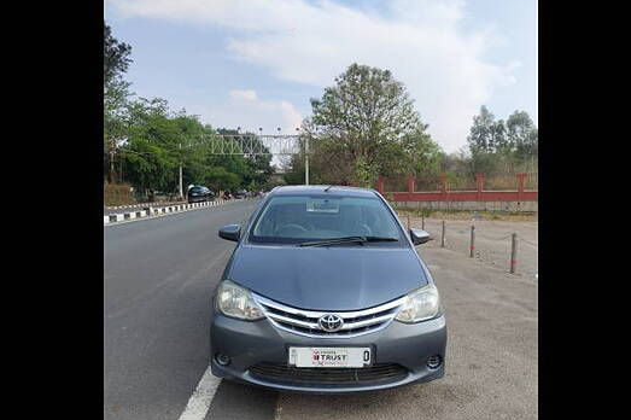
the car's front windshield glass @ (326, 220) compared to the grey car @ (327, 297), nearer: the grey car
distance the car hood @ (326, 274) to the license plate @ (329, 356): 0.6 m
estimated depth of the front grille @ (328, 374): 3.4 m
